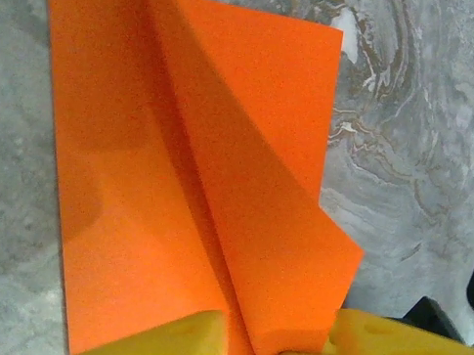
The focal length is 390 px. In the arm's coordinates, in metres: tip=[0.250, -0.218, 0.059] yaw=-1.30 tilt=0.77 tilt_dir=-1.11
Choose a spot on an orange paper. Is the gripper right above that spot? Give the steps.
Orange paper: pixel (193, 101)
Going straight down, the gripper lands at: (186, 266)
Gap right in the image ≈ -0.001 m
Gap up in the image ≈ 0.053 m
Image right, in the arm's axes = (cos(yaw), sin(yaw)) = (cos(-1.30), sin(-1.30)) = (0.267, -0.964)
Image up, in the arm's axes = (-sin(yaw), cos(yaw)) = (0.964, 0.267)
Move = gap right · image right + gap up · image up = -0.001 · (0.267, -0.964) + 0.053 · (0.964, 0.267) = (0.051, 0.015) m
New position = tip + move = (0.250, -0.218) + (0.051, 0.015) = (0.301, -0.203) m
Length of the move = √(0.051² + 0.015²) = 0.053 m
Lined up (within 0.02 m)? 0.053 ≥ 0.02, so no
